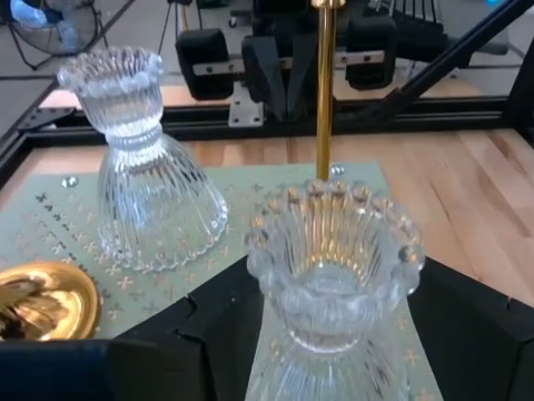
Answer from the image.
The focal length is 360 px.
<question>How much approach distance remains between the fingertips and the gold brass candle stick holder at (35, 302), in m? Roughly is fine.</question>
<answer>0.03 m</answer>
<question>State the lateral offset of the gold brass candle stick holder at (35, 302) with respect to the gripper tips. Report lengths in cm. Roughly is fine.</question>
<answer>left by 12 cm</answer>
